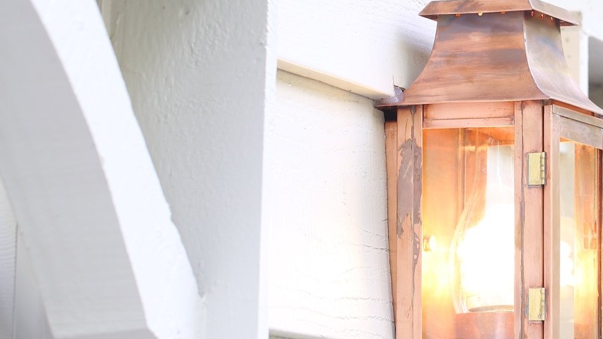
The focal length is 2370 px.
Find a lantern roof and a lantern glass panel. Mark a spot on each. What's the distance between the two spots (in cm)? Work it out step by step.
Lantern roof: at (495, 51), depth ~ 205.8 cm
Lantern glass panel: at (468, 235), depth ~ 203.6 cm
Gap in the image plane ~ 16.1 cm
Depth gap = 205.8 - 203.6 = 2.2 cm
Distance = sqrt(gap in the image plane**2 + depth gap**2) = sqrt(16.1**2 + 2.2**2) = 16.2 cm
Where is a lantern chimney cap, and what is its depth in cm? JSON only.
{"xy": [497, 1], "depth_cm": 207.8}
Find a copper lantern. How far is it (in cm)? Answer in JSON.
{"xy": [497, 201], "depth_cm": 203.1}
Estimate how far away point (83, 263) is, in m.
1.829
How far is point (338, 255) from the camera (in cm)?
201.5
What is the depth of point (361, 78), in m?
2.045
